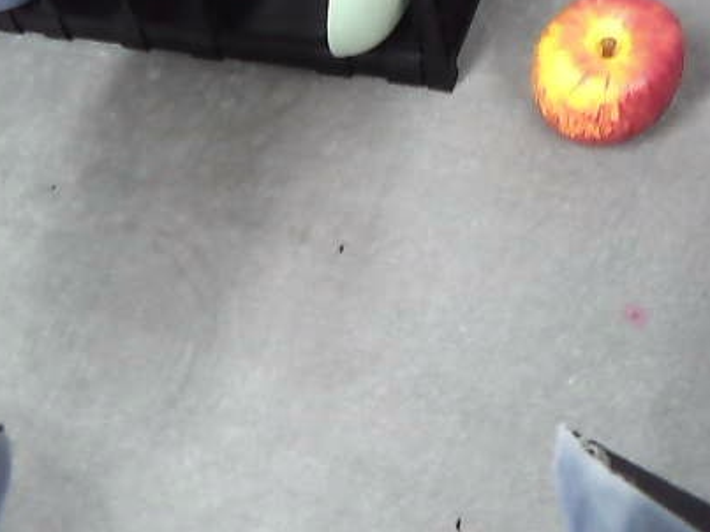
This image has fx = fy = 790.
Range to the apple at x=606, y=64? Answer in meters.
0.393 m.
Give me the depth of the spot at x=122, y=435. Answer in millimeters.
About 433 mm from the camera.
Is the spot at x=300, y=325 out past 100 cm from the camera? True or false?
false
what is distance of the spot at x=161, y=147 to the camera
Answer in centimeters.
52.2 cm, roughly.
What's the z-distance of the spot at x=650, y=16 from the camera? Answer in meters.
Estimated at 0.394 m.
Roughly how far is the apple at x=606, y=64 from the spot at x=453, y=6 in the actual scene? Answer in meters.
approx 0.106 m
